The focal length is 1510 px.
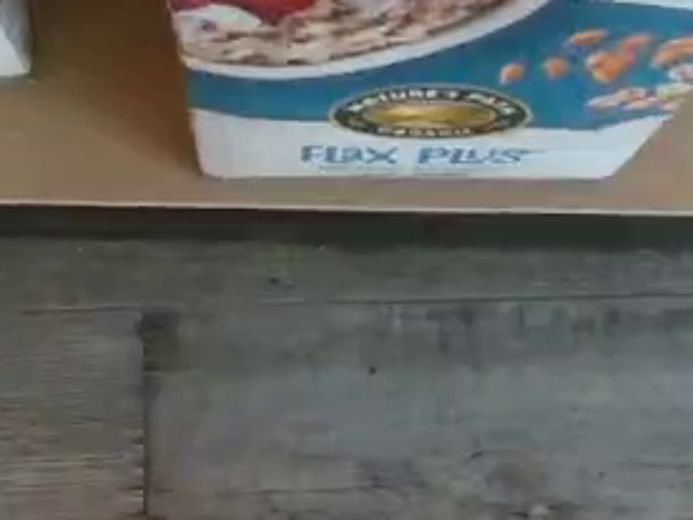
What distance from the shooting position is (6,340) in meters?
0.53

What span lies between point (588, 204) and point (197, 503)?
17.2 cm

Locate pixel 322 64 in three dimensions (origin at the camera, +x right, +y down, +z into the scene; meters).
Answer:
(-0.006, -0.045, 0.350)

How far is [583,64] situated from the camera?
1.143ft

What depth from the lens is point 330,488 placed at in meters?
0.53

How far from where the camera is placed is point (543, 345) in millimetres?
540

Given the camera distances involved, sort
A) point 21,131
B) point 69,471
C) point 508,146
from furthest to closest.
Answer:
point 69,471 → point 21,131 → point 508,146

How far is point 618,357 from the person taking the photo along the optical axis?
54.1cm

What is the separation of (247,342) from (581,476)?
12.7 centimetres

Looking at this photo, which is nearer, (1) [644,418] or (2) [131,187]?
(2) [131,187]

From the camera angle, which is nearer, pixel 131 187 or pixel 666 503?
pixel 131 187

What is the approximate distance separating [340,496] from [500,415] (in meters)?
0.06

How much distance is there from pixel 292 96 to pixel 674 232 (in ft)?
0.65

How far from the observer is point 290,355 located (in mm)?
535

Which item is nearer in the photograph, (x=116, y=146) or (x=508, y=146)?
(x=508, y=146)

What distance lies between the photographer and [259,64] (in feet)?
1.14

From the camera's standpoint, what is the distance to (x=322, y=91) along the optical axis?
1.199 feet

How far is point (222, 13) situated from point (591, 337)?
261 millimetres

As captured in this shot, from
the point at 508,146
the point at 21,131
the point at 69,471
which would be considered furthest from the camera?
the point at 69,471

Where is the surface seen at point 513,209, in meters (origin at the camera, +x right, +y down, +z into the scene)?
(0.052, -0.016, 0.473)

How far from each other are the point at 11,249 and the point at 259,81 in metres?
0.21

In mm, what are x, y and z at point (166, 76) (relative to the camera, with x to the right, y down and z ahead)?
(-55, -56, 465)

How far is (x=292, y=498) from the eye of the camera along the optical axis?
52.8 cm
